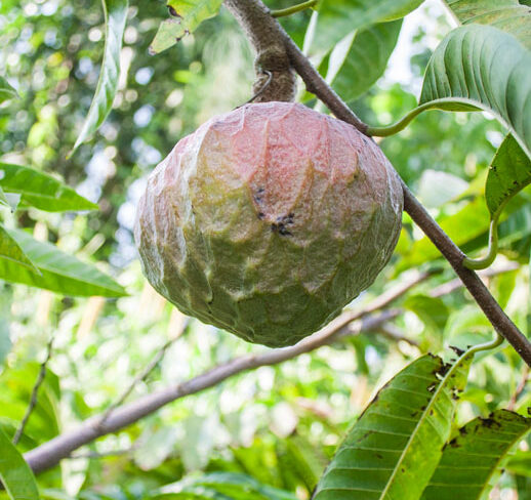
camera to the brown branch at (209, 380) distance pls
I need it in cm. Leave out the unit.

52.4

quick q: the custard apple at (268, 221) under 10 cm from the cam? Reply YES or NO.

NO

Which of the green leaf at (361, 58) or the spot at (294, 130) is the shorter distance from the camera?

spot at (294, 130)

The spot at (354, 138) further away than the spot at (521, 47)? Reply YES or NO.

YES

